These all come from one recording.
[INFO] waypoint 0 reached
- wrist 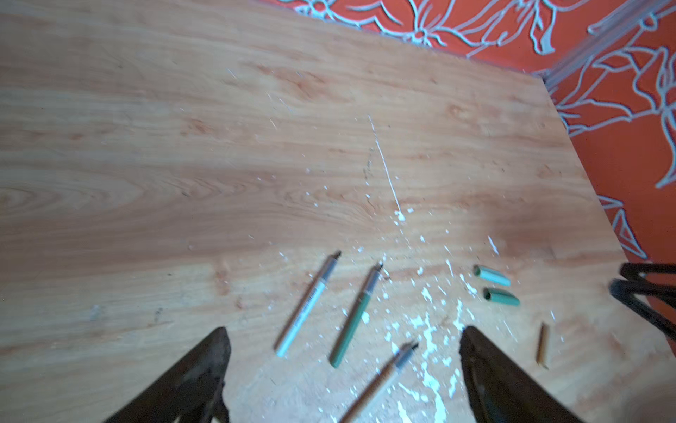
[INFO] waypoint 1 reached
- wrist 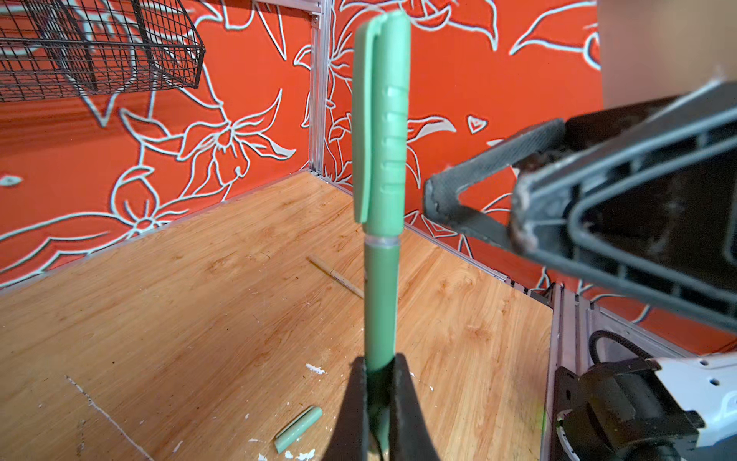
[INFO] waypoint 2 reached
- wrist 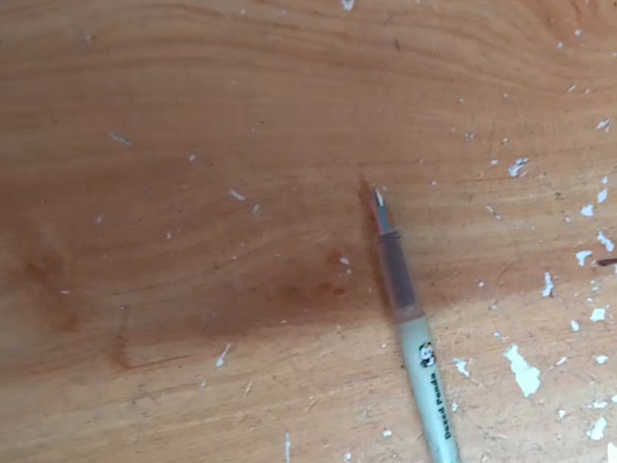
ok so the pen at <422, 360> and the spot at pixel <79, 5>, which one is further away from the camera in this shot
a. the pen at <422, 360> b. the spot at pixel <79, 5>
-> b. the spot at pixel <79, 5>
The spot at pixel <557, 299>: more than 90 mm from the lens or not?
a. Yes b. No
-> a. Yes
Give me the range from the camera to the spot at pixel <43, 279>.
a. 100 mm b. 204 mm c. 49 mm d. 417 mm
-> b. 204 mm
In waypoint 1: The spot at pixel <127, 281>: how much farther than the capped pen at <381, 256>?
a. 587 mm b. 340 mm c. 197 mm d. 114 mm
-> b. 340 mm
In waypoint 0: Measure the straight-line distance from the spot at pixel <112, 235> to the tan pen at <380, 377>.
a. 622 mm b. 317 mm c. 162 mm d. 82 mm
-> b. 317 mm
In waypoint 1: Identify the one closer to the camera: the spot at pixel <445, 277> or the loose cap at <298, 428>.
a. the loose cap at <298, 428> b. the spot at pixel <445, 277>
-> a. the loose cap at <298, 428>
